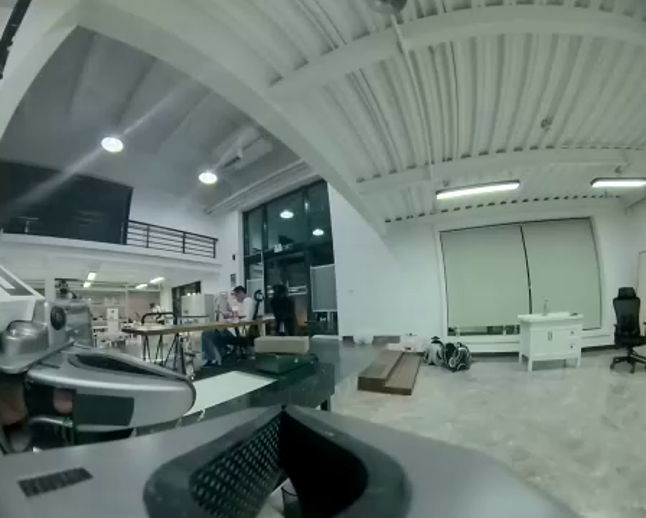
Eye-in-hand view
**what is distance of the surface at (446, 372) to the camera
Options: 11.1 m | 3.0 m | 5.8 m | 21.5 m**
3.0 m

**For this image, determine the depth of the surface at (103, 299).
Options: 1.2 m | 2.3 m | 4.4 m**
4.4 m

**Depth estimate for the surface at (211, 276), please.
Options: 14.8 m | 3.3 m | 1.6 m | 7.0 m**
7.0 m

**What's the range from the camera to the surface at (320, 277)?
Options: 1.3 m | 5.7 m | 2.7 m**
5.7 m

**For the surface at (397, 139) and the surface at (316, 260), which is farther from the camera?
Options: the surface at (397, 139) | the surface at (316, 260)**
the surface at (316, 260)

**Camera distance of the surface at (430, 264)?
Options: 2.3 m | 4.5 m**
4.5 m

